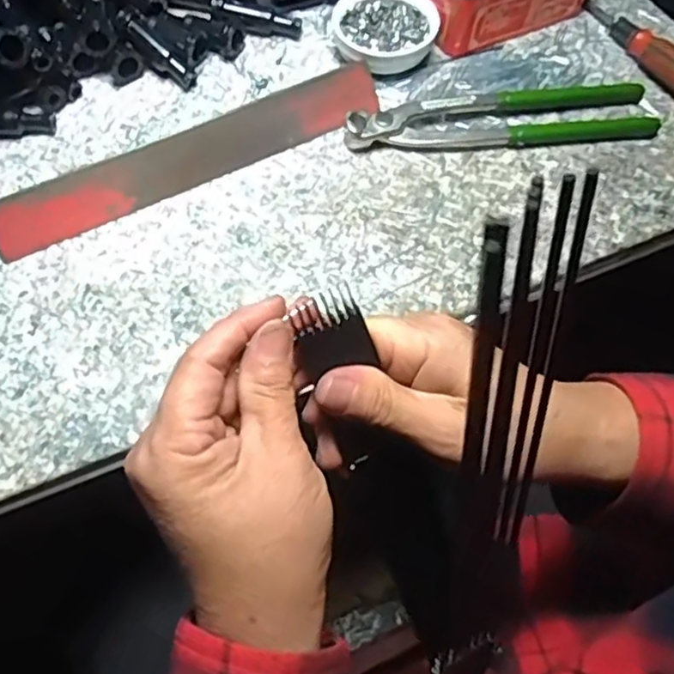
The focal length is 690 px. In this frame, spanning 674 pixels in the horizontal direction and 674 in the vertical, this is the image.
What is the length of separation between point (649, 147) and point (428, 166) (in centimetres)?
14.5

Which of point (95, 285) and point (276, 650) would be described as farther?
point (95, 285)

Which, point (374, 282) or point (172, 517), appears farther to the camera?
point (374, 282)

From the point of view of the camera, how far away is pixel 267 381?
0.254 m

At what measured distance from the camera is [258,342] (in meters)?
0.254

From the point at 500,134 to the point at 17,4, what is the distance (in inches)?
13.14

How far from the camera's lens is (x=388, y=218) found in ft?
1.377

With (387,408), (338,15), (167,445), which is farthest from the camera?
(338,15)

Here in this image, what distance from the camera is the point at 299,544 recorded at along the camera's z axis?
23.4cm

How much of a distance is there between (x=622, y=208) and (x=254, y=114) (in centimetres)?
23.5

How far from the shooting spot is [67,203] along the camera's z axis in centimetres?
39.6

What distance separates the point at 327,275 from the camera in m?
0.399

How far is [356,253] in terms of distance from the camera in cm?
40.6

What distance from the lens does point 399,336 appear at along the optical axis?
0.285 meters

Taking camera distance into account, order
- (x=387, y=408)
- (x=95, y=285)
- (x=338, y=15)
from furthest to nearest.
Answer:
(x=338, y=15) > (x=95, y=285) > (x=387, y=408)

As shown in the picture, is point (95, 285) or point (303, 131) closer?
point (95, 285)

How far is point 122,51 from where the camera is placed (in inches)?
17.63

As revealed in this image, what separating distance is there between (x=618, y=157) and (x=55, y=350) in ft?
1.203

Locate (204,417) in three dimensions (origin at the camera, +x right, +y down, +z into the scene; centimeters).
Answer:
(-4.6, 2.8, 23.7)

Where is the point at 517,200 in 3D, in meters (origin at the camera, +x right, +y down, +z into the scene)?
(0.111, -0.085, 0.430)

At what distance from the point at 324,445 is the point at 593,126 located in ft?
0.956

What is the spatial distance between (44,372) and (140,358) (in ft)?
0.171

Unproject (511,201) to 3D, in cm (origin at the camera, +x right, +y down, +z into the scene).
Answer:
(10.7, -8.5, 43.0)
